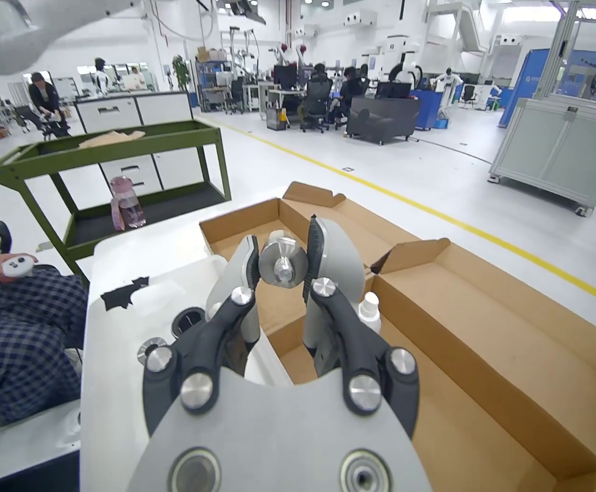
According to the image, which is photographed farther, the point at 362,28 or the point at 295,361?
the point at 362,28

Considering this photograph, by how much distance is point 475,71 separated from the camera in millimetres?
4770

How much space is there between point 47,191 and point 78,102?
168.3 centimetres

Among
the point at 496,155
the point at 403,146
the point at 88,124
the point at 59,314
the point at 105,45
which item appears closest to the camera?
the point at 59,314

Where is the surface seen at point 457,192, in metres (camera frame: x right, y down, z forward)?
(1.545, -0.515, 2.157)

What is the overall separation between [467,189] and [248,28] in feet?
20.637

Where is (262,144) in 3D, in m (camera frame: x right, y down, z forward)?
(-0.582, -1.570, 3.387)

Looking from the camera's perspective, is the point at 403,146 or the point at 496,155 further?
the point at 403,146

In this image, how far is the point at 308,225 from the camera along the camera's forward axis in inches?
20.06

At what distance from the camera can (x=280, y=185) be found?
2.188 meters

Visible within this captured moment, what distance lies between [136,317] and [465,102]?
7.465 meters

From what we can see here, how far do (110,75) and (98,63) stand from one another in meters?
0.292

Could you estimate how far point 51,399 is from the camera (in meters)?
0.487

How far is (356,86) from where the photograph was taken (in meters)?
3.470

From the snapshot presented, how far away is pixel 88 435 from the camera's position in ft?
0.646

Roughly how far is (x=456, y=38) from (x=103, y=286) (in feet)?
21.628

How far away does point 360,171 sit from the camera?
2529 mm

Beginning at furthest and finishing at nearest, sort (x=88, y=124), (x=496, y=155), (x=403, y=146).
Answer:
(x=403, y=146) > (x=496, y=155) > (x=88, y=124)

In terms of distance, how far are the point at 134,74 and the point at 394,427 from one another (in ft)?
22.946

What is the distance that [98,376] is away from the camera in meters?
0.260

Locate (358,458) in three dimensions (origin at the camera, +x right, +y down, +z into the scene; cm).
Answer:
(1.3, 4.6, 4.8)

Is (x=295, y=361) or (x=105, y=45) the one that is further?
(x=105, y=45)

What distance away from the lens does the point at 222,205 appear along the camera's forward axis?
0.699 meters
